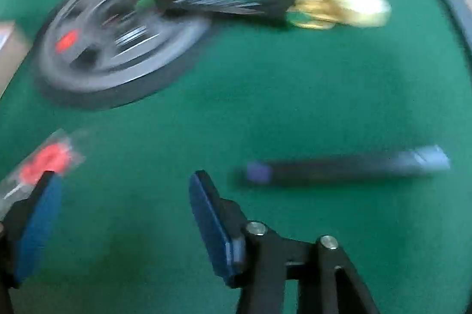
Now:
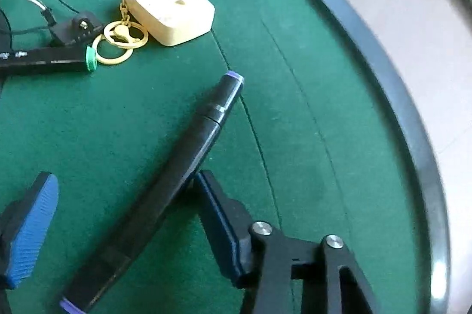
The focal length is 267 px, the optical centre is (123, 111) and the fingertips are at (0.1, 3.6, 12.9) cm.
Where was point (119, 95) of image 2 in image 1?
[311, 50]
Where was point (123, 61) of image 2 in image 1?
[314, 27]
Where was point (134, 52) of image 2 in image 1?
[322, 23]
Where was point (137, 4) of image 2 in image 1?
out of view
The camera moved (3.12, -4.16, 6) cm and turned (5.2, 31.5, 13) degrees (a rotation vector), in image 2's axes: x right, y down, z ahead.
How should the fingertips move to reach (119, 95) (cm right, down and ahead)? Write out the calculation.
In image 1: (311, 50)
Lens distortion: too large to triangulate
Depth by eye ≈ 15.9 cm
Right of the camera = (x - centre x) × depth / focal length = (119 - 123) × 15.9 / 267 = -0.2 cm
Down from the camera = (y - centre y) × depth / focal length = (95 - 111) × 15.9 / 267 = -1.0 cm
Offset = (right, down, depth) - fingertips = (-0.2, -1.0, 15.9) - (0.1, 3.6, 12.9) = (-0.3, -4.6, 3.0) cm
Between the fingers? no
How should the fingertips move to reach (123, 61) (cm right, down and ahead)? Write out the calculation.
In image 1: (314, 27)
Lens distortion: too large to triangulate
Depth by eye ≈ 17.1 cm
Right of the camera = (x - centre x) × depth / focal length = (123 - 123) × 17.1 / 267 = 0.0 cm
Down from the camera = (y - centre y) × depth / focal length = (61 - 111) × 17.1 / 267 = -3.2 cm
Offset = (right, down, depth) - fingertips = (0.0, -3.2, 17.1) - (0.1, 3.6, 12.9) = (-0.1, -6.8, 4.2) cm
Between the fingers? no
